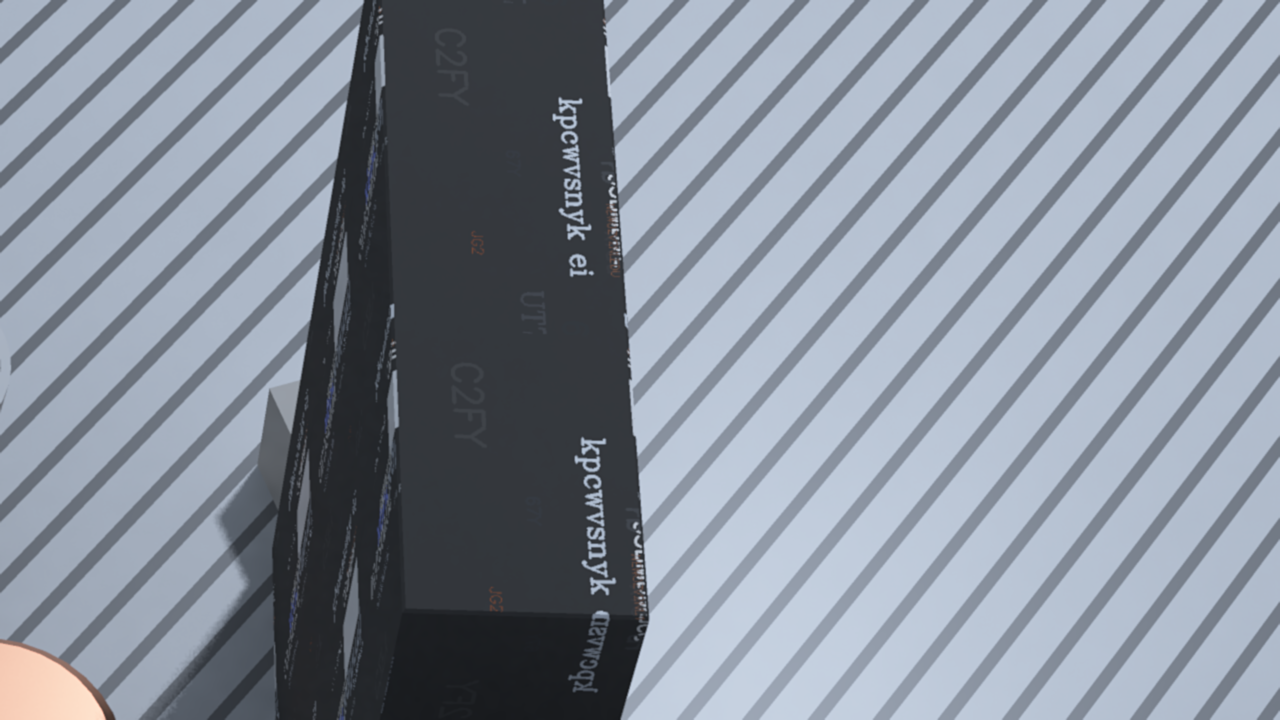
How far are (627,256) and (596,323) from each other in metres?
0.40

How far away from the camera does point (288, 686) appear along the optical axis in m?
1.43

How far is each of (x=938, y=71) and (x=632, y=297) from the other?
0.502ft

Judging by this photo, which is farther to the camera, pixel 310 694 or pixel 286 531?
pixel 286 531

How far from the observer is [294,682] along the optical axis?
1.42 meters

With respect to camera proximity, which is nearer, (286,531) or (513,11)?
(513,11)

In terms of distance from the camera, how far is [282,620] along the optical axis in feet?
4.80

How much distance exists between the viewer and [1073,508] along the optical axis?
5.139ft

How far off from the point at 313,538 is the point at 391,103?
7.28 inches

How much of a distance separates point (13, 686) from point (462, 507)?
304mm

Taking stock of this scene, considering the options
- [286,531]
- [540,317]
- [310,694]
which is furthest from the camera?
[286,531]

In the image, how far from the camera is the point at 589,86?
124.7 centimetres

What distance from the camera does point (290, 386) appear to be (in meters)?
1.50

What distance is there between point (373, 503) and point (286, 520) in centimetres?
24.7

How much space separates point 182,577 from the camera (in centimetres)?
149.9

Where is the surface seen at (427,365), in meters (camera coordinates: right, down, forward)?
(-0.052, 0.001, 1.188)

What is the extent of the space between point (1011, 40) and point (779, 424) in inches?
7.57

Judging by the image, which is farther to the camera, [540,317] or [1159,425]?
[1159,425]

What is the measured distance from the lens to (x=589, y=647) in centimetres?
116.4

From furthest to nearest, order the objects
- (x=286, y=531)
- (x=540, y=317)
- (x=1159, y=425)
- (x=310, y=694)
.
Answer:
(x=1159, y=425), (x=286, y=531), (x=310, y=694), (x=540, y=317)

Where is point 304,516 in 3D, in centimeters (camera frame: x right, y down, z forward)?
(-9.8, 4.6, 140.4)

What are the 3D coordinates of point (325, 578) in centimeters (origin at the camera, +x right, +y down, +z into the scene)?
(-8.7, 6.1, 133.5)

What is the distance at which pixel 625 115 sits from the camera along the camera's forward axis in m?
1.63
